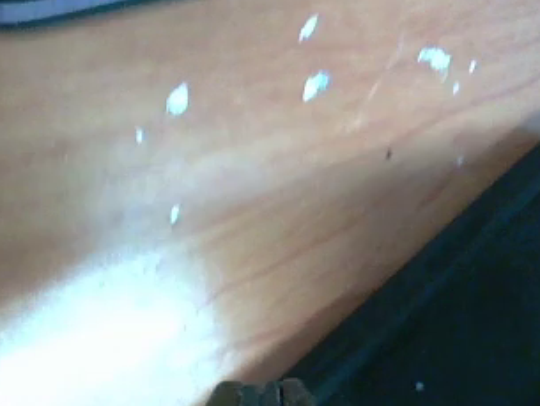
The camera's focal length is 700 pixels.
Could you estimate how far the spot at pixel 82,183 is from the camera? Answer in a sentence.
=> Measured from the camera, the spot at pixel 82,183 is 11.9 centimeters away.
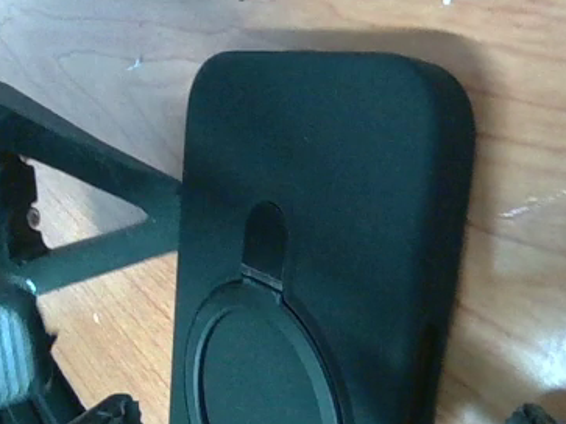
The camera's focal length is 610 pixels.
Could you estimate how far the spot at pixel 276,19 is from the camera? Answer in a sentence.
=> Measured from the camera, the spot at pixel 276,19 is 13.7 centimeters away.
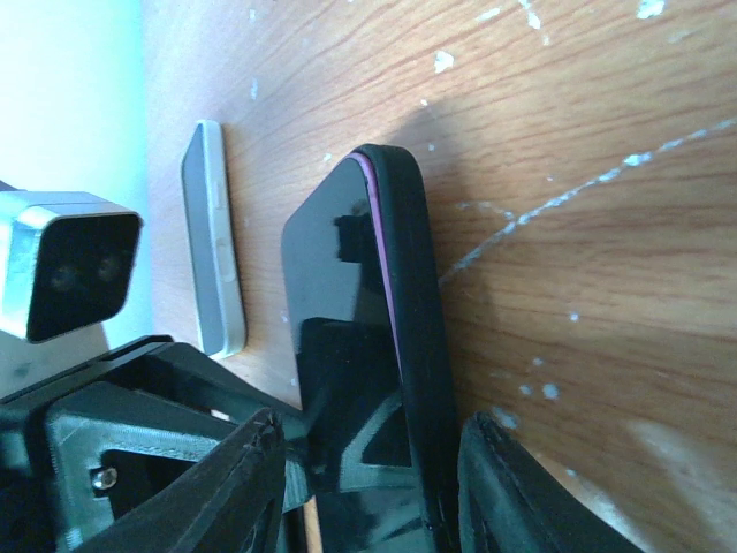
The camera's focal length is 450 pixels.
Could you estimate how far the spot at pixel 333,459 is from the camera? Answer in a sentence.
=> Measured from the camera, the spot at pixel 333,459 is 14.2 centimeters away.
